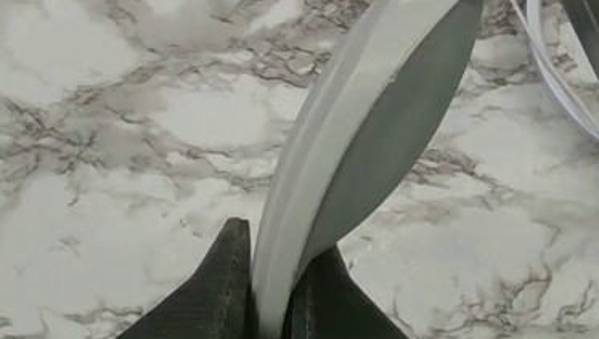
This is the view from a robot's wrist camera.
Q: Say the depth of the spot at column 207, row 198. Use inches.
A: around 18.2in
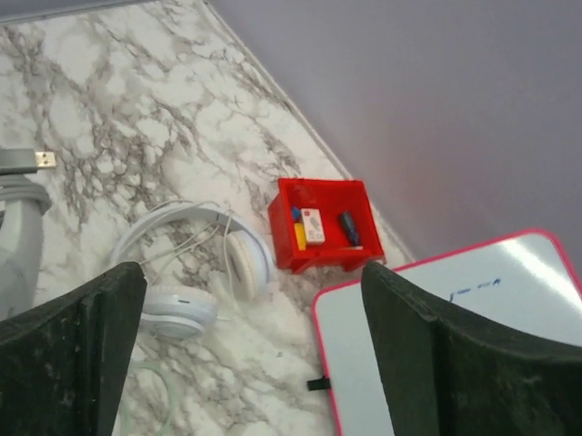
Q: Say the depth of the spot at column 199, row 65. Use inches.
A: around 27.5in
